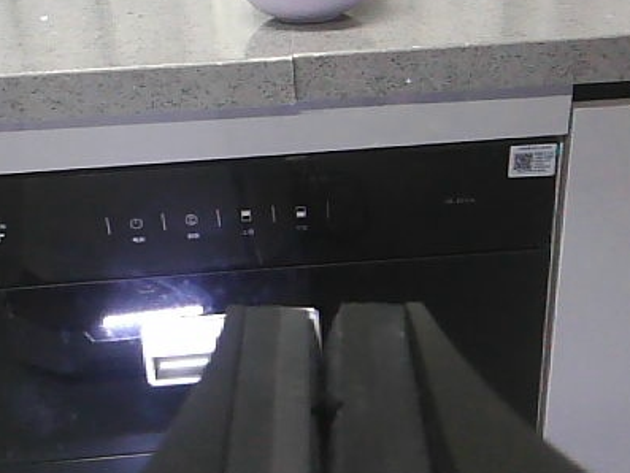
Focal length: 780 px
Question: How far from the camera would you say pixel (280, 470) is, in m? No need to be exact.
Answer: Approximately 0.08 metres

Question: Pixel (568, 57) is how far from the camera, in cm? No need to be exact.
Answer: Approximately 60 centimetres

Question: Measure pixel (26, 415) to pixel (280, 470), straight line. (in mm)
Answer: Approximately 771 millimetres

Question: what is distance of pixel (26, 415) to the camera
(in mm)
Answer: Approximately 787 millimetres

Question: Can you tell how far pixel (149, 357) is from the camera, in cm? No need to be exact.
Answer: Approximately 76 centimetres

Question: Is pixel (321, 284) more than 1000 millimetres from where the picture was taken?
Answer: No

